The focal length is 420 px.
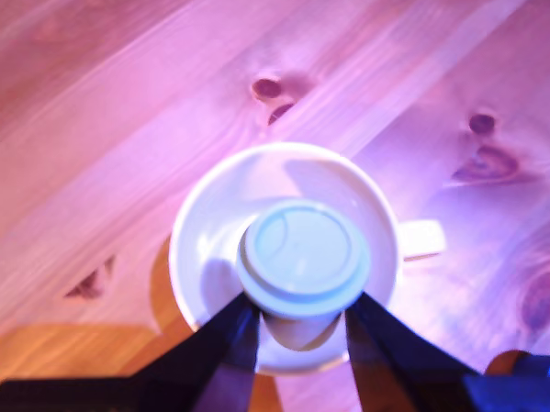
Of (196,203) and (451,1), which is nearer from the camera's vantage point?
(196,203)

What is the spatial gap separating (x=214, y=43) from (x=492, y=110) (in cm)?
17.1

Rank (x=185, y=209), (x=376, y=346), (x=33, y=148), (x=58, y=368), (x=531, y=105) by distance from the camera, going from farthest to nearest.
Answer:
(x=531, y=105)
(x=33, y=148)
(x=58, y=368)
(x=185, y=209)
(x=376, y=346)

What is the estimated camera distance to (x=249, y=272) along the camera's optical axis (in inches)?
3.98

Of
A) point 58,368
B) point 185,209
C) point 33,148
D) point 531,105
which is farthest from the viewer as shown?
point 531,105

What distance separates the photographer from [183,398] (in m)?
0.07

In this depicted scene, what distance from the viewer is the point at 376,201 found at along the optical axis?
0.496ft

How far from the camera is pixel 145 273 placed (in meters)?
0.22

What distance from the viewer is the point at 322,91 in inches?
9.72

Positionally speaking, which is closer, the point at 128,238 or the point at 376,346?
the point at 376,346

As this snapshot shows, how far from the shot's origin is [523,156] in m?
0.24

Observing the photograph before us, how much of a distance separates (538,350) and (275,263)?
0.634ft

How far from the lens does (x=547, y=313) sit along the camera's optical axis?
224mm

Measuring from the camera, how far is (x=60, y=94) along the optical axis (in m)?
0.24

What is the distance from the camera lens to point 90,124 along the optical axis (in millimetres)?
235

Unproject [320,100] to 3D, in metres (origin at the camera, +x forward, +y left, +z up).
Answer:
(0.246, -0.027, 0.063)

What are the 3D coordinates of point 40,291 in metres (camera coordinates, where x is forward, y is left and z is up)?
(0.213, 0.118, -0.043)

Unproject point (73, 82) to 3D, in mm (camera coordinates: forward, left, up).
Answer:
(240, 115, 71)

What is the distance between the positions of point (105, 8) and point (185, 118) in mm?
87

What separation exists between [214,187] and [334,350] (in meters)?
0.07

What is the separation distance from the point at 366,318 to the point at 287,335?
0.02 m

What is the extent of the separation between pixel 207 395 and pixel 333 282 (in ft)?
0.12
